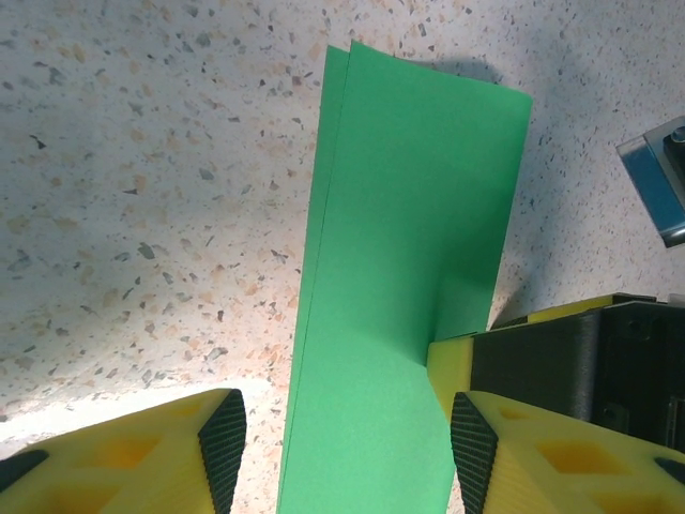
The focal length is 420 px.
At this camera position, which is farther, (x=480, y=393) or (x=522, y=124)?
(x=522, y=124)

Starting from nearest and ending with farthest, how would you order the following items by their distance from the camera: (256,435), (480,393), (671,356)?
1. (480,393)
2. (671,356)
3. (256,435)

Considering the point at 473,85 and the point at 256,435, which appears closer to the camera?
the point at 256,435

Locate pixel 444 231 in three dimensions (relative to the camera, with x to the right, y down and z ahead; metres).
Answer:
(0.043, -0.010, 0.176)

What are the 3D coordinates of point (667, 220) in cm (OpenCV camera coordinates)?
(11.0, -1.2, 13.9)

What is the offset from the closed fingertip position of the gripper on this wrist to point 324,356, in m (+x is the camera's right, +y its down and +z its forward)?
(-0.008, 0.002, 0.059)

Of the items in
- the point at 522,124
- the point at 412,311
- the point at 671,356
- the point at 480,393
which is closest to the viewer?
the point at 480,393

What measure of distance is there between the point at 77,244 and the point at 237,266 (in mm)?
42

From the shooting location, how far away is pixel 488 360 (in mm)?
135

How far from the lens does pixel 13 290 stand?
96 millimetres

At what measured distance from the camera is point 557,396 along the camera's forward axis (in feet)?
0.398

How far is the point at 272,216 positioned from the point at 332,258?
27 millimetres

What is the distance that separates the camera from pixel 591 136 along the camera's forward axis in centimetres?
24.7

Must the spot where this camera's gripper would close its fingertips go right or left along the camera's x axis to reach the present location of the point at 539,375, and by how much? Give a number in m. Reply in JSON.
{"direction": "right", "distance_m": 0.058}

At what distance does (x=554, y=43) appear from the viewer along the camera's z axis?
0.675ft

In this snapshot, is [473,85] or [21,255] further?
[473,85]

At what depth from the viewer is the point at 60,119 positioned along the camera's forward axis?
0.095 meters

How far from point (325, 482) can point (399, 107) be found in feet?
0.490

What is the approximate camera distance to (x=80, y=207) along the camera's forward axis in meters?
0.100

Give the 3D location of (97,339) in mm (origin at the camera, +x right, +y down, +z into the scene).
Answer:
(-64, 22, 108)

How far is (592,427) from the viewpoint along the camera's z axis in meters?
0.070

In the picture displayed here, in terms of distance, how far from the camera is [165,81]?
0.349ft

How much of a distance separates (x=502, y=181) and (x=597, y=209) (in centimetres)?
11.9

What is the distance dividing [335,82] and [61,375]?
4.54 inches

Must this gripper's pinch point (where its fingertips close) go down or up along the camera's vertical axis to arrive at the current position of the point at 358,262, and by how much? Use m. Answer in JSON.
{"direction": "up", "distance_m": 0.032}

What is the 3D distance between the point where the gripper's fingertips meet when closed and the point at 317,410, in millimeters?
68

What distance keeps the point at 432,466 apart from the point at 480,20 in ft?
0.670
